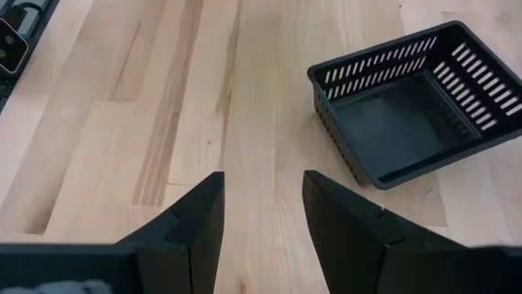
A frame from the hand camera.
Distance, please: fingertips to the black basket at (422,98). Measure in cm. Answer in JSON.
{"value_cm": 25.1}
